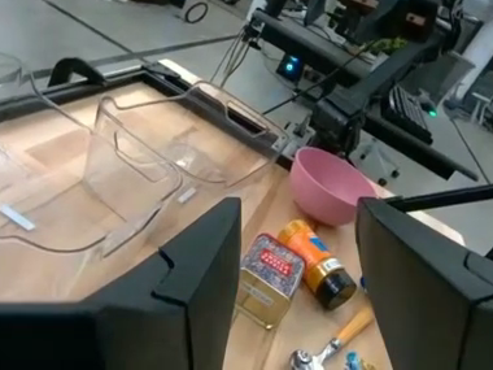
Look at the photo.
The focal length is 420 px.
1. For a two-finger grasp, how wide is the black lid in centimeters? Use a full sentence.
From the image, the width of the black lid is estimated at 4.6 cm.
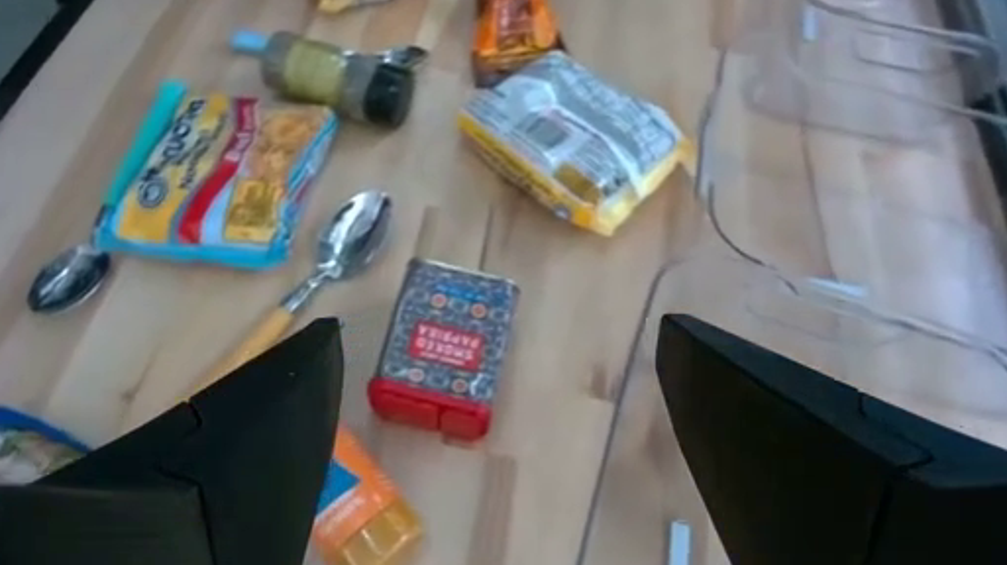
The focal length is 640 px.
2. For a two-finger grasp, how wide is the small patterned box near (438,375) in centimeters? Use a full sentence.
From the image, the width of the small patterned box near (438,375) is estimated at 6.2 cm.
